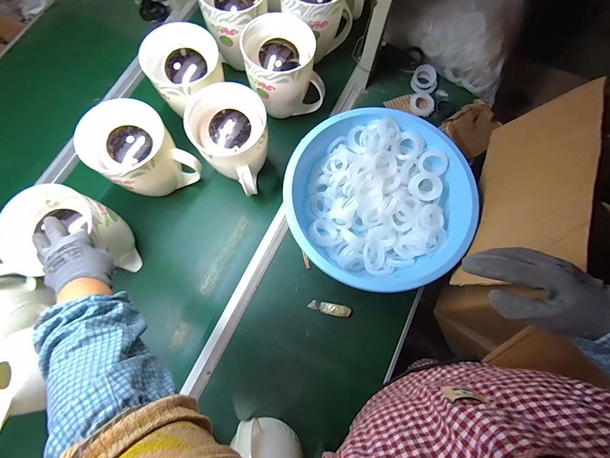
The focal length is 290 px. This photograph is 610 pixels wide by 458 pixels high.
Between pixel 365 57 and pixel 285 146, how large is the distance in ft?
0.941

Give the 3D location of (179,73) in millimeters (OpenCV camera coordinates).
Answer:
(-268, -330, 619)

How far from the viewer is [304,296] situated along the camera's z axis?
644 millimetres

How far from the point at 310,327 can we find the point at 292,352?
0.209ft

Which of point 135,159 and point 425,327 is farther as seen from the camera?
point 425,327

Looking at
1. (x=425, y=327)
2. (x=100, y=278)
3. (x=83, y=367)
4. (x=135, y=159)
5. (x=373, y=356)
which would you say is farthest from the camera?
(x=425, y=327)

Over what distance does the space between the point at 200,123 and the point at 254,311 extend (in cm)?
39.8

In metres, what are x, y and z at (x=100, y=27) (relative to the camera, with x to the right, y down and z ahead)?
(-0.590, -0.580, 0.838)

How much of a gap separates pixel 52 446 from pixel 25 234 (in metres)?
0.371

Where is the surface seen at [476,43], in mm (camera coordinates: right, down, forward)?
(427, -460, 725)

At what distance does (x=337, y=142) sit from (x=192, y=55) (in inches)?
14.16

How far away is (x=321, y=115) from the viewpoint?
30.39 inches

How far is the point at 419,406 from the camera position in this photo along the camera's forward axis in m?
0.316

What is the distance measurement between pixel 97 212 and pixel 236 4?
55.9 centimetres

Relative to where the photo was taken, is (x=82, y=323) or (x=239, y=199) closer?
(x=82, y=323)

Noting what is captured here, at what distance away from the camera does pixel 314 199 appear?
66.6 cm

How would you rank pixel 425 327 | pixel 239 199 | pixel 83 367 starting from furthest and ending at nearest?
1. pixel 425 327
2. pixel 239 199
3. pixel 83 367

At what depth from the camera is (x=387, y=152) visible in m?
0.623

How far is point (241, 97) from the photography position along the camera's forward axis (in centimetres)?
56.6

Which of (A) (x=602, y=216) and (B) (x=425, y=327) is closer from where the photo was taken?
(A) (x=602, y=216)

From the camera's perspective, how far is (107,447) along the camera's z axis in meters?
0.233

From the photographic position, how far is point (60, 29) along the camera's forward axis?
2.626 ft

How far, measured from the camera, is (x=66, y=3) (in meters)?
0.883
